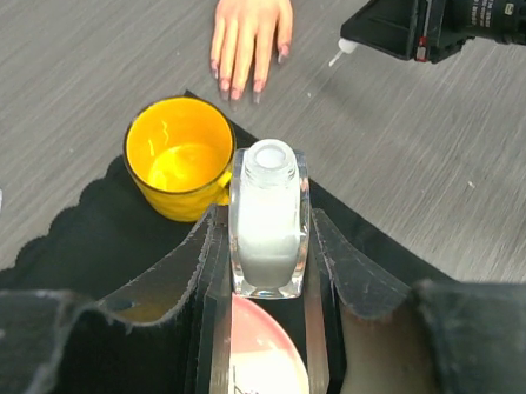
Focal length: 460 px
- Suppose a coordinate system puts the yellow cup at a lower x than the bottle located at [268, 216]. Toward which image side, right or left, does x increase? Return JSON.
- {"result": "right"}
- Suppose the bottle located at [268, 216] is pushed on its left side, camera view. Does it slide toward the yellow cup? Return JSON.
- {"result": "no"}
